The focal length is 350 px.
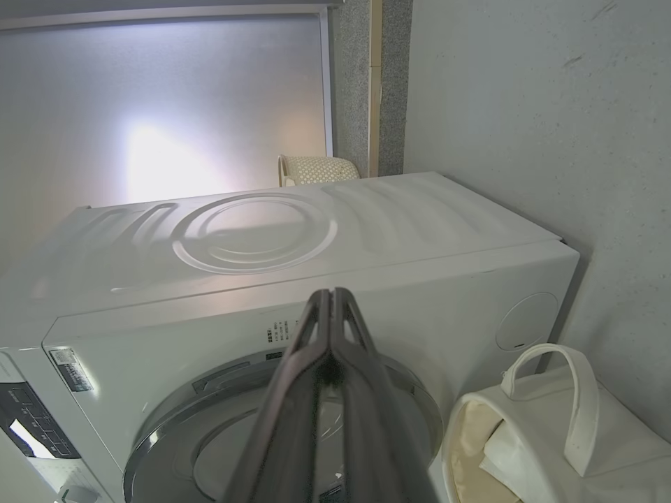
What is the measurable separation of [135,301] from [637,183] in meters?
0.645

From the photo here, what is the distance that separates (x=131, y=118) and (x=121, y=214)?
66.1 cm

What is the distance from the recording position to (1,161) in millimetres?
1028

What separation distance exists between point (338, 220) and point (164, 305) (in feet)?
1.030

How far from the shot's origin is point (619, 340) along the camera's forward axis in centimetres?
48.4

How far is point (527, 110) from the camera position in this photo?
1.986 ft

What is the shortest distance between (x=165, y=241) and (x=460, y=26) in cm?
75.9

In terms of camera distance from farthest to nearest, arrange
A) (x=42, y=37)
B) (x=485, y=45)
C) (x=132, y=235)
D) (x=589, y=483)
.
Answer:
(x=42, y=37) → (x=485, y=45) → (x=132, y=235) → (x=589, y=483)

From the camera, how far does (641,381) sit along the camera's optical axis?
1.499 feet

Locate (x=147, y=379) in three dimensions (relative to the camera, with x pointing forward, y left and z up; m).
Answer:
(0.404, 0.226, -0.154)

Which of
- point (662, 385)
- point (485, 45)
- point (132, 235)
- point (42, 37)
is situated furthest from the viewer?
point (42, 37)

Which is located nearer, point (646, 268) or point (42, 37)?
point (646, 268)

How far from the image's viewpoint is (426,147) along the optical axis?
953 mm

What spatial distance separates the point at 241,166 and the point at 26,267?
2.870 feet

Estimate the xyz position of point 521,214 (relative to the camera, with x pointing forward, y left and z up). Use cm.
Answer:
(64.5, -34.7, 6.9)

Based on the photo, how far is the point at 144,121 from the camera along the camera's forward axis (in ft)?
3.666

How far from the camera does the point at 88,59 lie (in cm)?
99.9

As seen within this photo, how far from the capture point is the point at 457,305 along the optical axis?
1.578 feet

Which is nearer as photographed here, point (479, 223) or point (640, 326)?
point (640, 326)

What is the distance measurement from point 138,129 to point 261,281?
0.992 m

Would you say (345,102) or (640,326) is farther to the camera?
(345,102)

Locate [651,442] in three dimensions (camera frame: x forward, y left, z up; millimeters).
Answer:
(408, -389, -236)

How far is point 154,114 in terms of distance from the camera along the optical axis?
3.668ft
